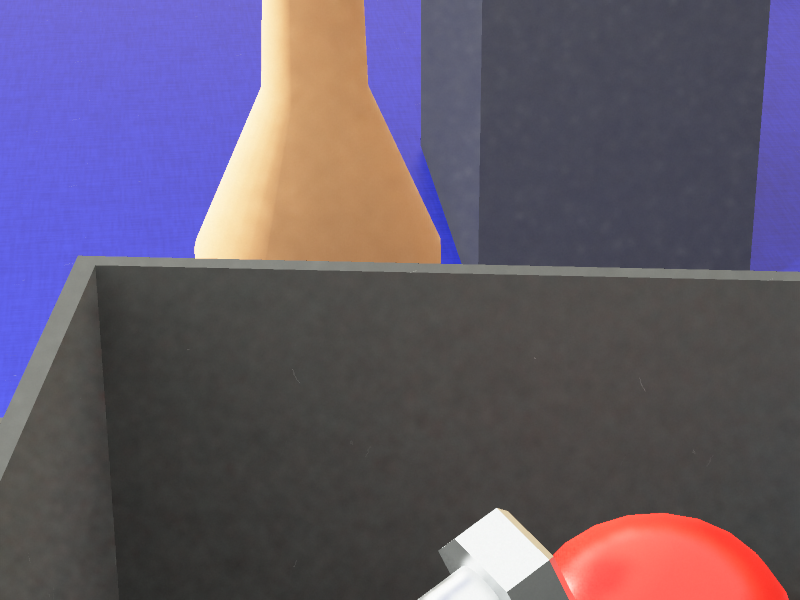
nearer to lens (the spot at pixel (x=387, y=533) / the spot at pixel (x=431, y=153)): spot at pixel (x=387, y=533)
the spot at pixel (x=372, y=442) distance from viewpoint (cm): 58.2
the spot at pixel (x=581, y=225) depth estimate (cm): 246.3
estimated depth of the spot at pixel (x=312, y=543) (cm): 59.8
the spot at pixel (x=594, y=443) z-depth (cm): 57.8
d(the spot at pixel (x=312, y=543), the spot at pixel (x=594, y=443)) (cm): 8.5
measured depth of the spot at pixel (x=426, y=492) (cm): 58.8
